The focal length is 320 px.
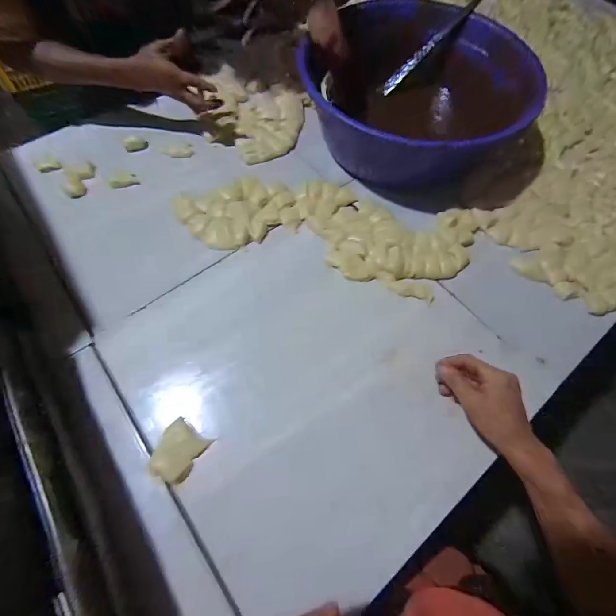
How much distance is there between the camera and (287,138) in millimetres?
670

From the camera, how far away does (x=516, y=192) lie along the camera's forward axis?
61.7 cm

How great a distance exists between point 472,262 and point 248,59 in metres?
0.705

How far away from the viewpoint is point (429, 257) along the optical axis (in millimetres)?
538

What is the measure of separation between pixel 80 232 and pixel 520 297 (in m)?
0.750

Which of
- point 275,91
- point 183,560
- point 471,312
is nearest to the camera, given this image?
point 183,560

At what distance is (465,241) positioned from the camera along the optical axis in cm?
55.7

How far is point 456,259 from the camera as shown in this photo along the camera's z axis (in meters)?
0.542

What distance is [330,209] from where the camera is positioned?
23.60 inches

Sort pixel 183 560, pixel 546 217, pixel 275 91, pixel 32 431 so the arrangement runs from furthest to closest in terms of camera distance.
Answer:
pixel 275 91, pixel 546 217, pixel 183 560, pixel 32 431

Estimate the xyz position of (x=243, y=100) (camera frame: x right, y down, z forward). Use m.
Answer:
(-0.147, -0.472, 0.720)

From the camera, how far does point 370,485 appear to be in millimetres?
416

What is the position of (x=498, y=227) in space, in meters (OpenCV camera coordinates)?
(0.350, -0.147, 0.581)

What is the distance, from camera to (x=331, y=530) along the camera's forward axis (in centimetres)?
39.1

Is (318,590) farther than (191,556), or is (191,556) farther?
(191,556)

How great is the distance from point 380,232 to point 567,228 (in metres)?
0.350

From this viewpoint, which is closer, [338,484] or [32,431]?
[32,431]

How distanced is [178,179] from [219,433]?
0.503 metres

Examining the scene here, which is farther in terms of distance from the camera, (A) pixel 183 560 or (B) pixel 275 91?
(B) pixel 275 91

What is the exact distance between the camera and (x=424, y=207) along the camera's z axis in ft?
2.107

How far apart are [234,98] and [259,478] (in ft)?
2.499

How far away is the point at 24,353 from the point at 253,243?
35.2 cm

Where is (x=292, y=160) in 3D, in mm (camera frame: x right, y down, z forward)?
(-31, -302, 649)
